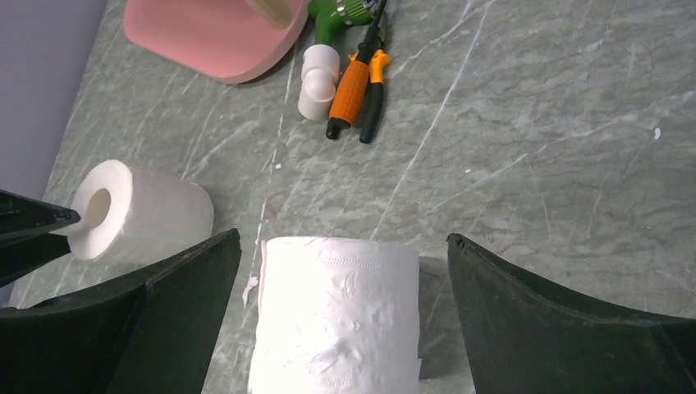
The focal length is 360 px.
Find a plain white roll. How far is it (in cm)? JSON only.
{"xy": [339, 322], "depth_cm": 20.5}
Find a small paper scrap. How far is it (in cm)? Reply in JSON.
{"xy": [247, 289], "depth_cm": 37.0}
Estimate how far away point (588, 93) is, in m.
0.272
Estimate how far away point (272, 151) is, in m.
0.403
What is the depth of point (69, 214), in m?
0.337
